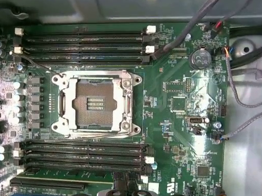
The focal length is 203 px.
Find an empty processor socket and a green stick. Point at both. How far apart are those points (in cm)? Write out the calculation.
Empty processor socket: pixel (95, 103), depth ≈ 23.0 cm
Green stick: pixel (64, 175), depth ≈ 23.8 cm
Gap across the image ≈ 9.2 cm
Depth gap = 23.8 - 23.0 = 0.8 cm
Total distance = √(gap across the image² + depth gap²) = √(9.2² + 0.8²) = 9.2 cm
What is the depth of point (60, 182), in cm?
23.5
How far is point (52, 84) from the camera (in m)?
0.24
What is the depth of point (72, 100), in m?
0.23
